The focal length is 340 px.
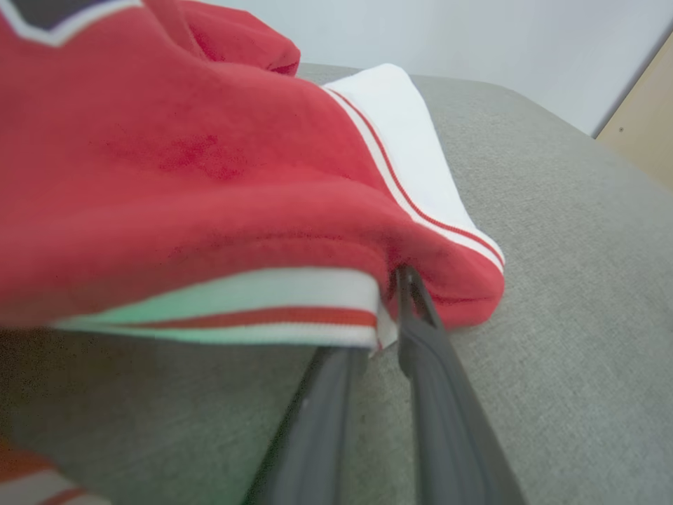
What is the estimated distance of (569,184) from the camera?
29.0cm

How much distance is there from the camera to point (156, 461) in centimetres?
8.6

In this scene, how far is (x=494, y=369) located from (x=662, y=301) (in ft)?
0.583

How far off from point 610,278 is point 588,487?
0.484 ft

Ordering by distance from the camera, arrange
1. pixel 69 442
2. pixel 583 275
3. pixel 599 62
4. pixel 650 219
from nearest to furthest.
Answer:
pixel 69 442 < pixel 583 275 < pixel 650 219 < pixel 599 62

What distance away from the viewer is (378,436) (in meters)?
0.103

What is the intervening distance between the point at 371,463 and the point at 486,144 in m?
0.283

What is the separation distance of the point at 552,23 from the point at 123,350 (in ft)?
3.000

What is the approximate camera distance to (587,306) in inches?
6.90

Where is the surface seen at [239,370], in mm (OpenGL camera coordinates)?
(-29, -36, -105)

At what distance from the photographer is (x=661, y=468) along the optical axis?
0.393ft

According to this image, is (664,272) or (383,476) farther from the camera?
(664,272)

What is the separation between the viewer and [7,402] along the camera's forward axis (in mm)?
88

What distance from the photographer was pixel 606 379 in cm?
14.4

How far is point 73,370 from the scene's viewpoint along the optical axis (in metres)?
0.097

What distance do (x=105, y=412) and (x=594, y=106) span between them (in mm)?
1277

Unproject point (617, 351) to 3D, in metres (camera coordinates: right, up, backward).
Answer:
(0.148, -0.052, -0.158)

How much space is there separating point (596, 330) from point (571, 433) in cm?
7.0

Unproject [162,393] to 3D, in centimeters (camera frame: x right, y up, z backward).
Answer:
(-4.7, -3.9, -9.7)

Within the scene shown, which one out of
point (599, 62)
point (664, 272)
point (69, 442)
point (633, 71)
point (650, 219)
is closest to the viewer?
point (69, 442)

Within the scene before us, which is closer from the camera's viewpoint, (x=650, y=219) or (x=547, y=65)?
(x=650, y=219)

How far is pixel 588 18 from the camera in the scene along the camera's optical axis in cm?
69.7
